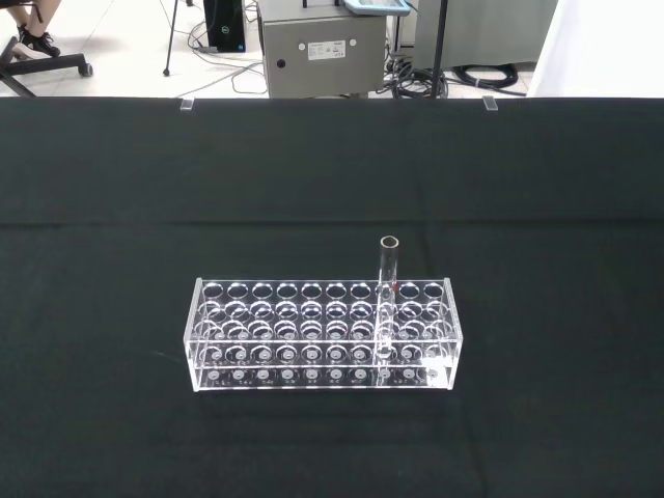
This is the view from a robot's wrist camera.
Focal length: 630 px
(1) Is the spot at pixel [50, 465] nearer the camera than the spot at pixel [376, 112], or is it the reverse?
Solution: The closer one is the spot at pixel [50, 465].
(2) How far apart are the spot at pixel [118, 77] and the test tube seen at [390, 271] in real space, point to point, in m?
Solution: It comes to 2.373 m.
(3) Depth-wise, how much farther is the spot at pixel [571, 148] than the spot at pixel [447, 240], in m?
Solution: 0.166 m more distance.
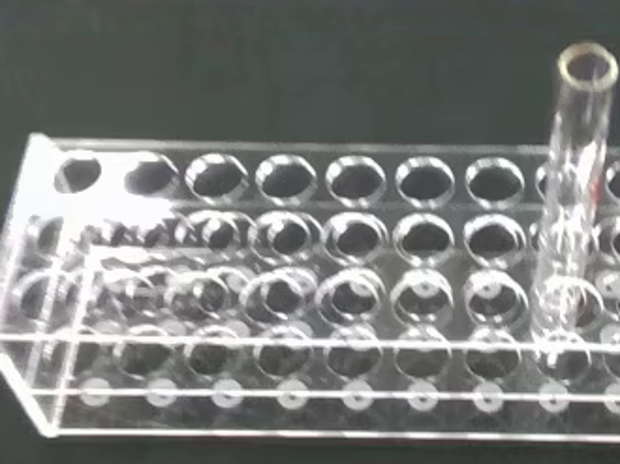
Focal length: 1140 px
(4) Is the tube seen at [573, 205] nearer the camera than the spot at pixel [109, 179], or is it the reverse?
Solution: The closer one is the tube seen at [573, 205].
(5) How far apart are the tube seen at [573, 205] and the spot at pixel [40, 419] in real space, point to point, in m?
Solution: It comes to 0.200 m.
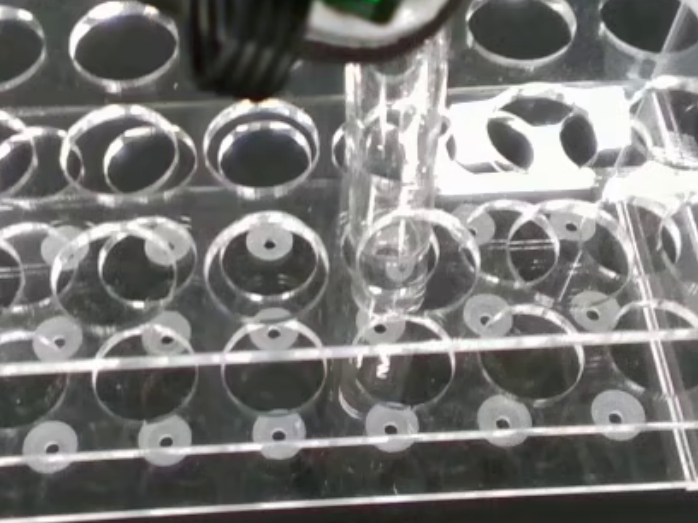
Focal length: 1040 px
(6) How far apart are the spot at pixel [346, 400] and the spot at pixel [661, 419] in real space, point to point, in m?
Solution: It comes to 0.062 m.
